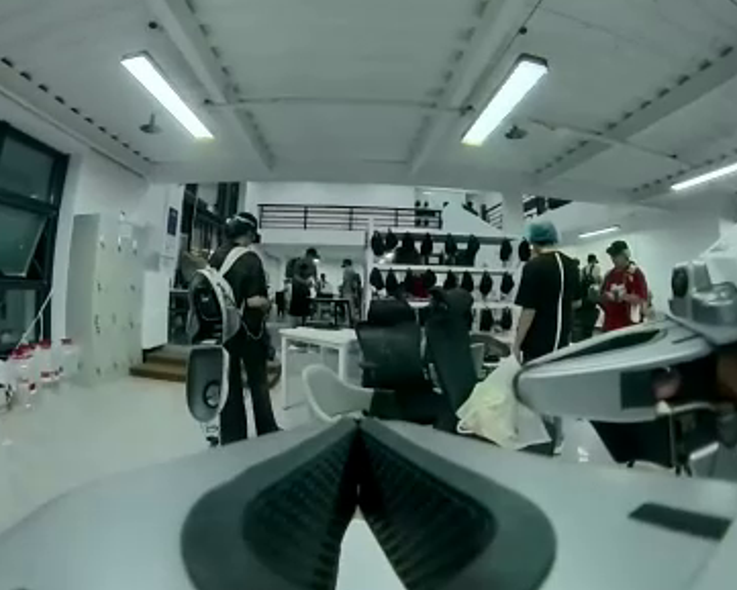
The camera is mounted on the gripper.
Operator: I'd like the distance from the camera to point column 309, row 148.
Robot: Around 3.48 metres.
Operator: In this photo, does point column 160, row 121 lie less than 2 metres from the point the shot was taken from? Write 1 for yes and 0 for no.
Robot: 0
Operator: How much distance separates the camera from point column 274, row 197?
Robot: Close to 4.81 metres.
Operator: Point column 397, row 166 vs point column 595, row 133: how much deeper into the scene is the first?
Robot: Point column 397, row 166 sits 1.39 metres further back.
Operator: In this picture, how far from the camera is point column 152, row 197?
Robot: That's 3.87 metres.
